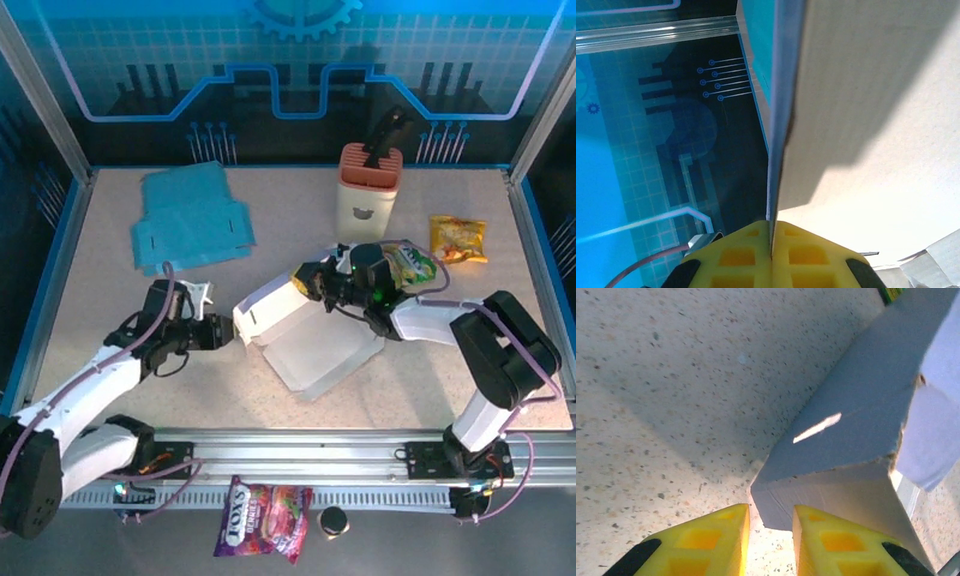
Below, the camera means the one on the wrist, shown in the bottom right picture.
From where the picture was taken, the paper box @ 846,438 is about 3.7 inches away.
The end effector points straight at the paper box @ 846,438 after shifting 1.2 inches right and 1.1 inches up.
